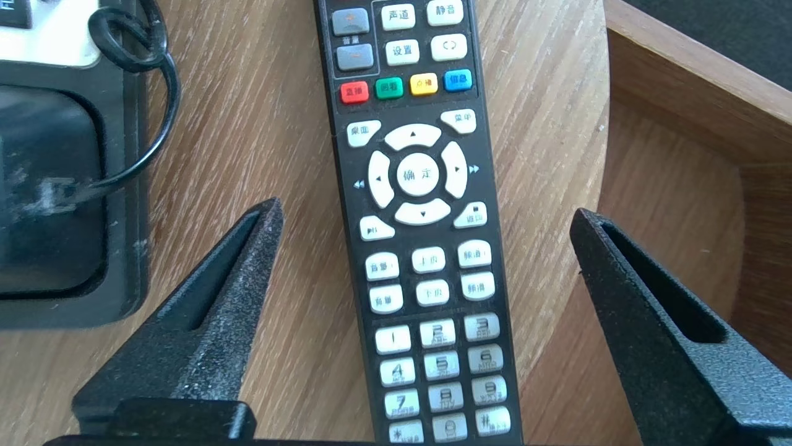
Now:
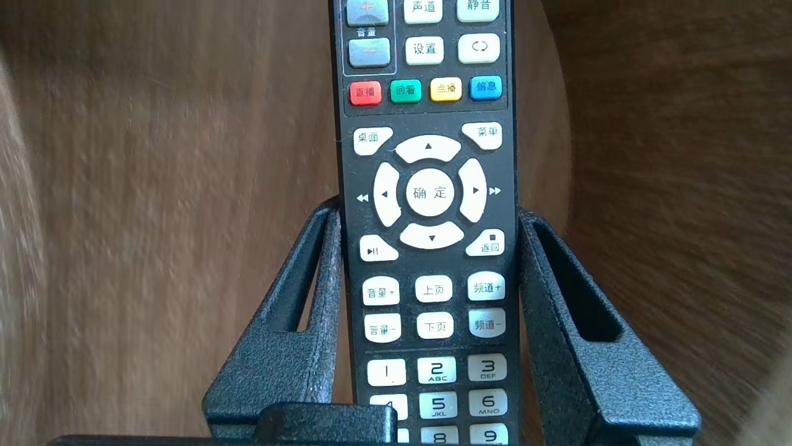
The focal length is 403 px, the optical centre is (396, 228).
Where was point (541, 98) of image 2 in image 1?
[724, 237]
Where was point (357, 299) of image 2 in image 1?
on the gripper
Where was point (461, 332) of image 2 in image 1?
moved
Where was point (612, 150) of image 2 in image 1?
[783, 285]
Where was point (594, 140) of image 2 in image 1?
[765, 275]
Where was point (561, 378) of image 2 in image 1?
on the gripper
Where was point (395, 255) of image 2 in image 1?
moved
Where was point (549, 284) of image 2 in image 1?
on the gripper
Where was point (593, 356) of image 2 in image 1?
on the gripper
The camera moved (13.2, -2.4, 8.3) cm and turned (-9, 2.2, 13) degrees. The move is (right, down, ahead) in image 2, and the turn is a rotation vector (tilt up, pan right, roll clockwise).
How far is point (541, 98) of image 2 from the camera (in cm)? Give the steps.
In image 1: (724, 237)
Lens distortion: small
With the camera's turn undone = (724, 237) rotated by (9, -2.2, -13) degrees = (693, 102)
Parallax in x = 693 − 541 = 152 px
Pixels from centre = 693 − 396 = 297 px
Depth = (focal length × move right − pixels from centre × move ahead) ÷ parallax = (403 × 13.2 − 297 × 8.3) ÷ 152 = (5319.6 − 2465.1) ÷ 152 = 2854.5 ÷ 152 = 18.8 cm
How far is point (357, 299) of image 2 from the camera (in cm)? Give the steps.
In image 1: it moves with the camera, so can't triangulate
Depth by eye ≈ 10.8 cm
